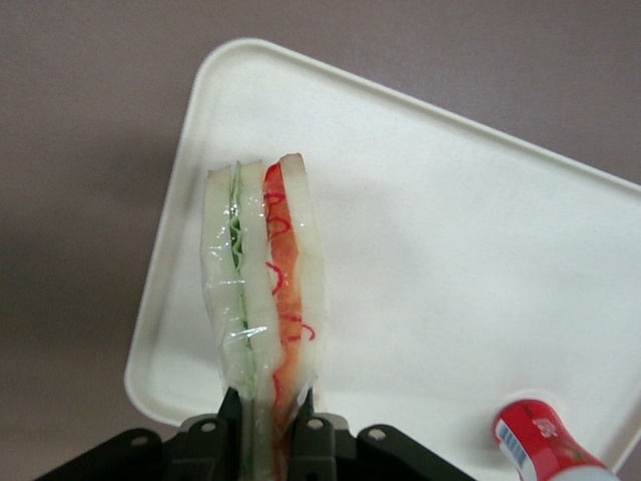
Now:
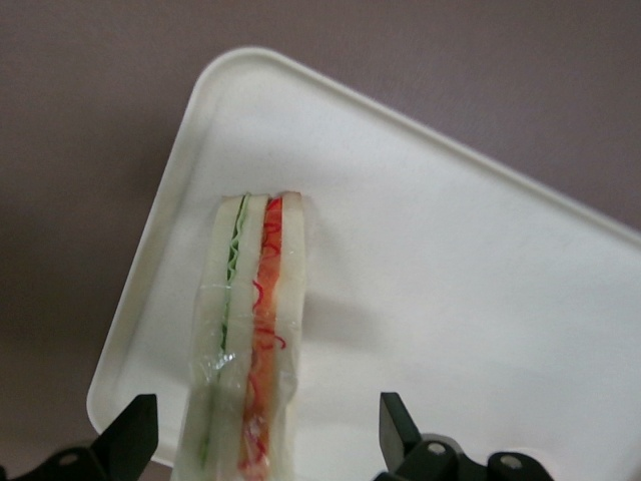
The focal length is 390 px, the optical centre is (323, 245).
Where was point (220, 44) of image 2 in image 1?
[215, 39]
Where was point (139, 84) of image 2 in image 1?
[145, 84]
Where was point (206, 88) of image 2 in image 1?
[206, 81]
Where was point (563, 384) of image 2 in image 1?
[562, 325]
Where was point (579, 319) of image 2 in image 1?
[571, 262]
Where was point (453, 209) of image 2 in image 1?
[443, 171]
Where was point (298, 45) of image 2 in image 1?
[286, 32]
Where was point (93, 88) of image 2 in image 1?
[104, 92]
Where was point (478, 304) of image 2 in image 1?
[475, 257]
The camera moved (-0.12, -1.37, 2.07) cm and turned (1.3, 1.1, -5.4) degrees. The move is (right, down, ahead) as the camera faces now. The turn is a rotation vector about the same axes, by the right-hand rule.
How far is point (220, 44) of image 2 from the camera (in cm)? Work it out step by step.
Match in image 1: (215, 39)
Lens distortion: small
Corrected for the turn = (215, 39) rotated by (-1.3, -1.1, 5.4) degrees = (228, 40)
Parallax in x = 228 - 220 = 8 px, too small to triangulate
Depth by eye ~ 21.1 cm
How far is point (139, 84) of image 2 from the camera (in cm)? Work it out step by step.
Match in image 1: (145, 84)
Lens distortion: small
Corrected for the turn = (145, 84) rotated by (-1.3, -1.1, 5.4) degrees = (153, 77)
Parallax in x = 153 - 139 = 14 px
Pixels from centre = 153 - 323 = -170 px
Depth = (focal length * move right - pixels from centre * move ahead) / parallax = (390 * (-0.12) - (-170) * 2.07) / 14 = (-46.8 - (-351.9)) / 14 = 305.1 / 14 = 21.8 cm
